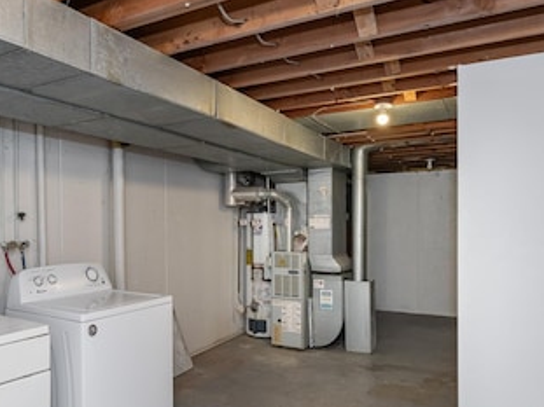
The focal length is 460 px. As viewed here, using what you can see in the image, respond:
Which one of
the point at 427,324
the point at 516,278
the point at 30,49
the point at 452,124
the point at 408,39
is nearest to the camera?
the point at 30,49

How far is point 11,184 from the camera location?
9.10ft

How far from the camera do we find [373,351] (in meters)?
4.98

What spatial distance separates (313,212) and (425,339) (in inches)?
78.9

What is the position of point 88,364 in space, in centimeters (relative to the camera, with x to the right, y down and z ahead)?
(-93, 81, 220)

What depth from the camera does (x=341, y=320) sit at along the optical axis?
5056mm

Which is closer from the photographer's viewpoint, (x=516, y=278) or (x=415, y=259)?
(x=516, y=278)

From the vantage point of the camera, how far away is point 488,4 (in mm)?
2297

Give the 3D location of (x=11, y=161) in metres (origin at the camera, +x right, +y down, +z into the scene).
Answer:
(-1.66, -0.27, 2.78)

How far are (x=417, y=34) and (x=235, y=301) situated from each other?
12.0 feet

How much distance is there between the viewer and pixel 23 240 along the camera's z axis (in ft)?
9.29

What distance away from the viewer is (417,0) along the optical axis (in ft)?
7.90

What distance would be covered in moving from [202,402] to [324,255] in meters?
2.23

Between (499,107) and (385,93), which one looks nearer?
(499,107)

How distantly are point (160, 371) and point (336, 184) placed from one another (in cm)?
326

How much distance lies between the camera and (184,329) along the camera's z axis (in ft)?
14.6

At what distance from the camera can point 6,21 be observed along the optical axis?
155cm

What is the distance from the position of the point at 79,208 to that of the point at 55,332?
1.26 meters

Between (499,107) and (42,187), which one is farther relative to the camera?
(42,187)

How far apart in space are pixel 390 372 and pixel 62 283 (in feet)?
9.87

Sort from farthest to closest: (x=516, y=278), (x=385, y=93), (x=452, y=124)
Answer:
1. (x=452, y=124)
2. (x=385, y=93)
3. (x=516, y=278)

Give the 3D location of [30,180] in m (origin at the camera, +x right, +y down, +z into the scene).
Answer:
(-1.61, -0.15, 2.91)

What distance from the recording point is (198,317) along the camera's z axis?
4742 mm
